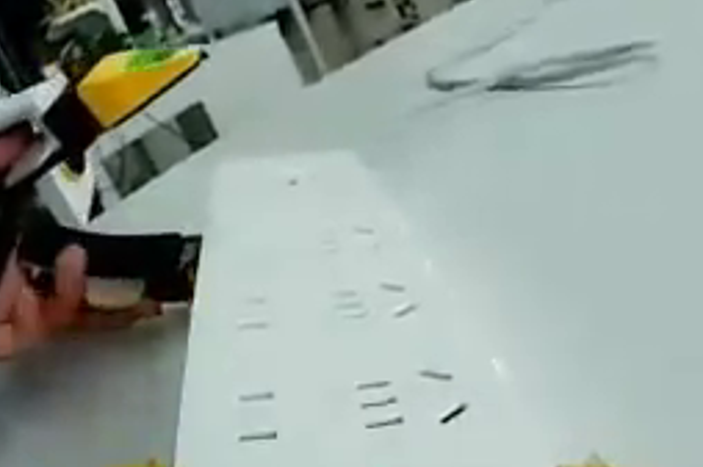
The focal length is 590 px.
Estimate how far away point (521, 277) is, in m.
0.199
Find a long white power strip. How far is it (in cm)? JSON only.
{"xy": [355, 451], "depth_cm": 10.1}
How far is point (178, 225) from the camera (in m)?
0.402
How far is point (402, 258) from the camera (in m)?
0.176
